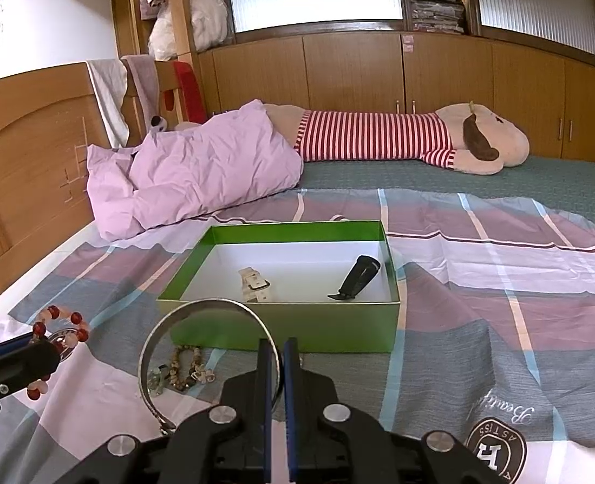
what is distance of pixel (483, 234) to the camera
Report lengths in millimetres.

575 mm

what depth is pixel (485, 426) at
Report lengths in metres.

0.238 m

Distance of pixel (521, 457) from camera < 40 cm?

Yes

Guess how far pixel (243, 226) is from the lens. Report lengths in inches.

20.8 in

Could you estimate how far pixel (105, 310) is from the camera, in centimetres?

43.6 cm

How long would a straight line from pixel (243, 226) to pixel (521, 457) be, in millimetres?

488 mm

